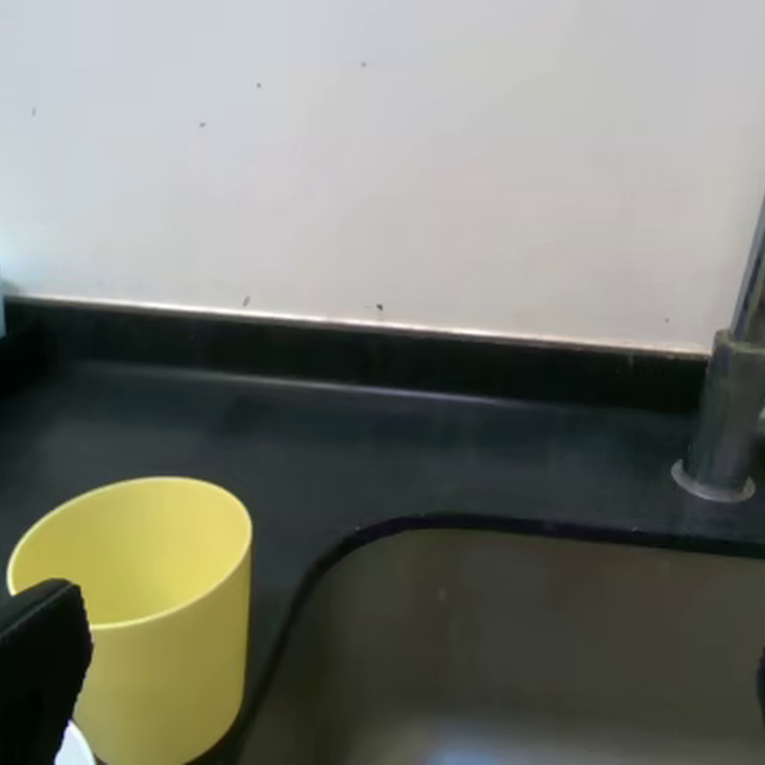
Looking down the gripper's axis, the fingertips are behind the yellow cup at x=145, y=540 by 0.130 metres.
Looking down the gripper's axis, the fingertips are behind the faucet by 0.255 metres.
Compared with the jaws, the yellow cup at x=145, y=540 is off to the left.
The faucet is positioned to the gripper's right.
